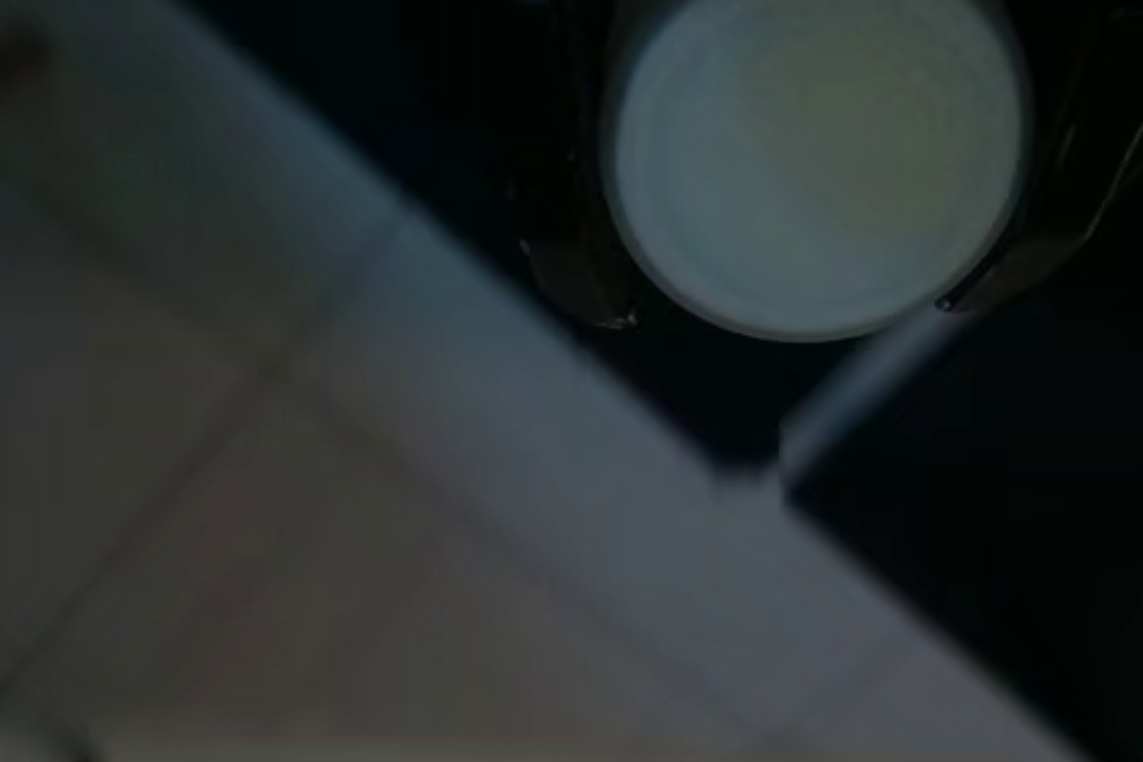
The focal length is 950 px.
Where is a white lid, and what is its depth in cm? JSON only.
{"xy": [823, 125], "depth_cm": 7.3}
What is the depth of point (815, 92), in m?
0.072
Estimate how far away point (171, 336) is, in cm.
82.8
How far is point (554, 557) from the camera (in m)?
0.888
